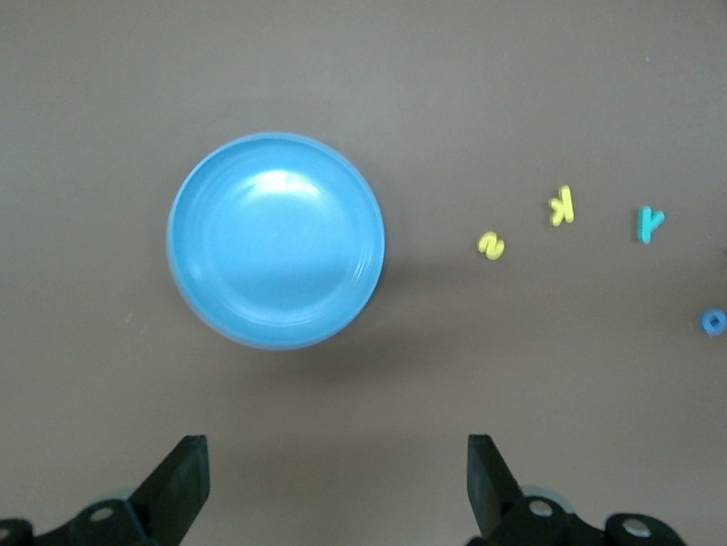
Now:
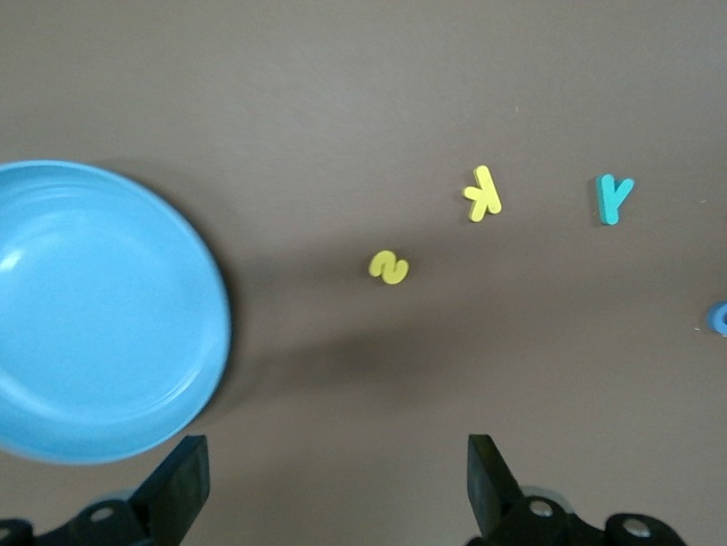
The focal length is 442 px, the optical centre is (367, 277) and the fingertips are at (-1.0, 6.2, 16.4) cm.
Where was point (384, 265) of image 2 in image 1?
[489, 242]
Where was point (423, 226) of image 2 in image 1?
[518, 222]
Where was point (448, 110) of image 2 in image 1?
[549, 144]
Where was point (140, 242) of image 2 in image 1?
[331, 199]
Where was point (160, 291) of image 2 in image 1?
[335, 233]
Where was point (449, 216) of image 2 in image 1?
[537, 218]
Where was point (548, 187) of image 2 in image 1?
[606, 209]
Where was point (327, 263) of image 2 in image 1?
[450, 236]
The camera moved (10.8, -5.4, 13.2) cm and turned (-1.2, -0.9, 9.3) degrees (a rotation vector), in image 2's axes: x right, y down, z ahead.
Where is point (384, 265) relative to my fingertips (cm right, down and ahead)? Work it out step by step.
Same point in image 1: (489, 242)
Lens distortion: small
Corrected for the turn = (489, 242) rotated by (1.2, 0.9, -9.3) degrees = (489, 213)
Disparity in x = 489 − 384 = 105 px
Pixels from centre = 489 − 367 = 122 px
Depth = (focal length × move right − pixels from centre × move ahead) / disparity = (442 × 10.8 − 122 × 13.2) / 105 = (4773.6 − 1610.4) / 105 = 3163.2 / 105 = 30.1 cm
Right of the camera = (x − centre x) × depth / focal length = (384 − 367) × 30.1 / 442 = 1.2 cm
Down from the camera = (y − centre y) × depth / focal length = (265 − 277) × 30.1 / 442 = -0.8 cm
Offset = (right, down, depth) − fingertips = (1.2, -0.8, 30.1) − (-1.0, 6.2, 16.4) = (2.2, -7.0, 13.7) cm
Between the fingers? no
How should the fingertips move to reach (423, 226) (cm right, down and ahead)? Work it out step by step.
Same point in image 1: (518, 222)
Lens distortion: small
Corrected for the turn = (518, 222) rotated by (1.2, 0.9, -9.3) degrees = (515, 188)
Disparity in x = 515 − 423 = 92 px
Pixels from centre = 515 − 367 = 148 px
Depth = (focal length × move right − pixels from centre × move ahead) / disparity = (442 × 10.8 − 148 × 13.2) / 92 = (4773.6 − 1953.6) / 92 = 2820 / 92 = 30.7 cm
Right of the camera = (x − centre x) × depth / focal length = (423 − 367) × 30.7 / 442 = 3.9 cm
Down from the camera = (y − centre y) × depth / focal length = (226 − 277) × 30.7 / 442 = -3.5 cm
Offset = (right, down, depth) − fingertips = (3.9, -3.5, 30.7) − (-1.0, 6.2, 16.4) = (4.9, -9.7, 14.3) cm
Between the fingers? no
